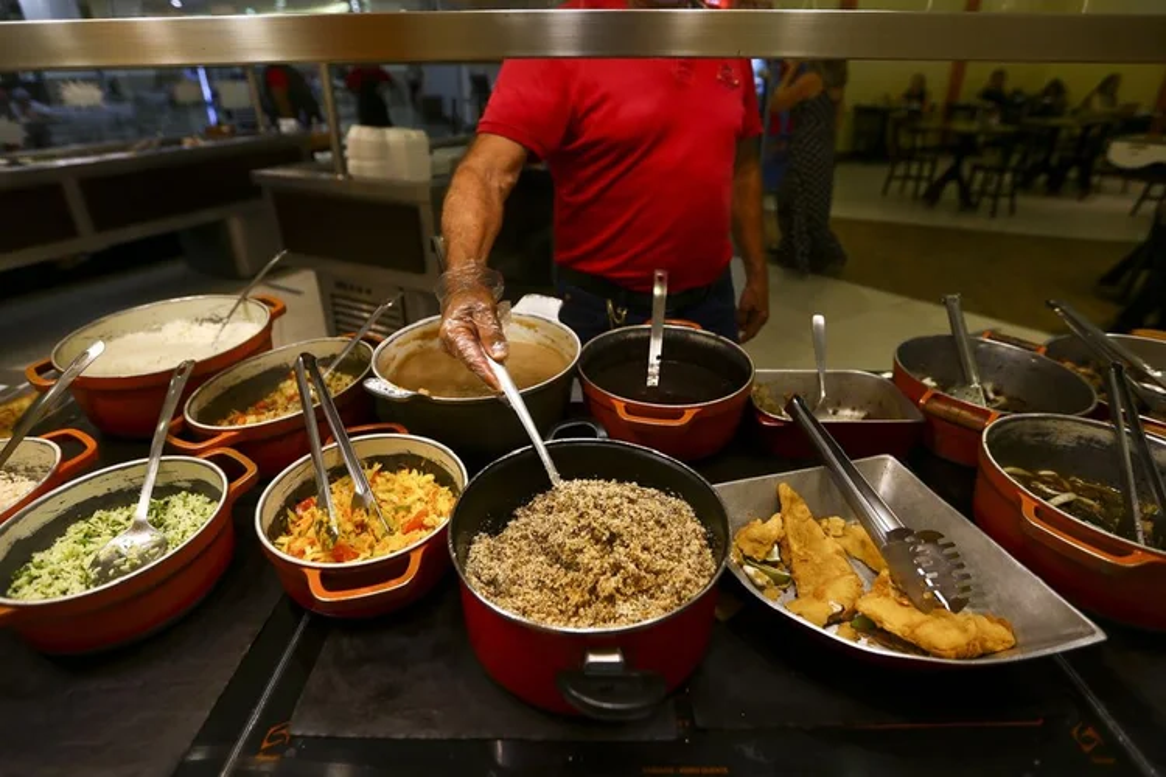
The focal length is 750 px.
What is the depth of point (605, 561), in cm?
68.5
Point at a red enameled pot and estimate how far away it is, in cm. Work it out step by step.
Position in the image: (586, 651)
Edge pixels: (555, 443), (611, 717)
Span in pixels = sqrt((611 - 555)^2 + (717 - 443)^2) = 280 px
Physical span: about 23.6 cm
Depth = focal length * physical span / span in pixels = 750 * 23.6 / 280 = 63.2 cm
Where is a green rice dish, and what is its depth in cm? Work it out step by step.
Position in the image: (94, 536)
Edge pixels: (8, 588), (207, 498)
Span in pixels = sqrt((207 - 8)^2 + (588 - 498)^2) = 218 px
Physical span: about 22.3 cm
Depth = focal length * physical span / span in pixels = 750 * 22.3 / 218 = 76.7 cm
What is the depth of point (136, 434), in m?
1.029
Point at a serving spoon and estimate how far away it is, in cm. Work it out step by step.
Position in the image: (140, 527)
Edge pixels: (115, 578), (188, 359)
Span in pixels = sqrt((188 - 115)^2 + (578 - 359)^2) = 231 px
Physical span: about 23.3 cm
Depth = focal length * physical span / span in pixels = 750 * 23.3 / 231 = 75.6 cm
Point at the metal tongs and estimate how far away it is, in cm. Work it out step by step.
Position in the image: (893, 538)
Edge pixels: (790, 400), (960, 609)
Span in pixels = sqrt((960 - 790)^2 + (609 - 400)^2) = 269 px
Physical span: about 26.0 cm
Depth = focal length * physical span / span in pixels = 750 * 26.0 / 269 = 72.5 cm
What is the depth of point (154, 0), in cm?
67.3
